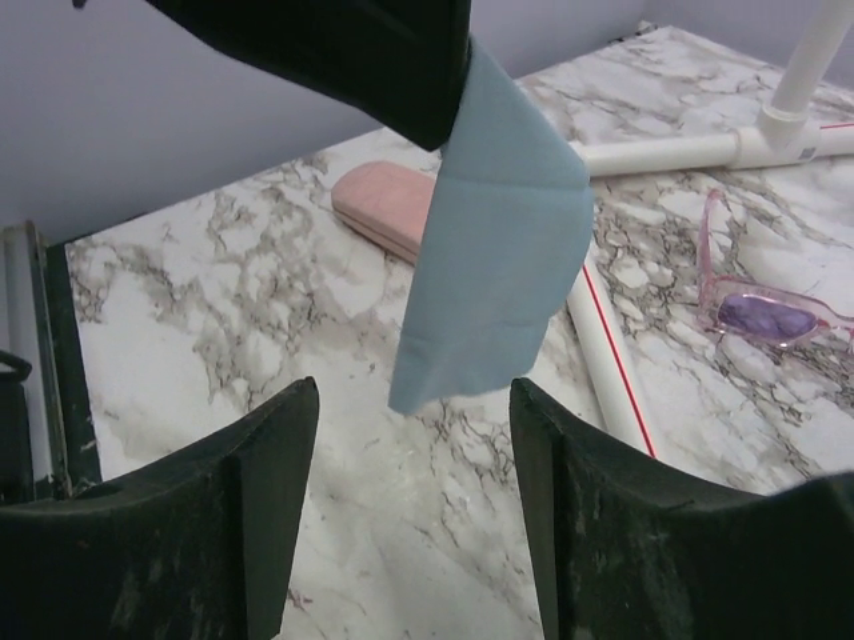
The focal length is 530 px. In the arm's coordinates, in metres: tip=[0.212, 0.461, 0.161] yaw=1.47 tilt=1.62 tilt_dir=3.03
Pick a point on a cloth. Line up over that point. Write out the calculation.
Cloth: pixel (509, 232)
Spot straight below the gripper: (441, 565)
Offset right in the picture ≈ 0.032 m
Offset up in the picture ≈ 0.036 m
Picture right, in the arm's axes = (cos(yaw), sin(yaw)) = (cos(1.47), sin(1.47)) = (0.101, 0.995)
Picture up, in the arm's axes = (-sin(yaw), cos(yaw)) = (-0.995, 0.101)
Move = offset right · picture right + offset up · picture up = 0.032 · (0.101, 0.995) + 0.036 · (-0.995, 0.101) = (-0.033, 0.035) m
New position = tip + move = (0.212, 0.461) + (-0.033, 0.035) = (0.179, 0.496) m
Distance to move = √((-0.033)² + 0.035²) = 0.048 m
Lined up to begin with (within 0.02 m)? 0.048 ≥ 0.02, so no
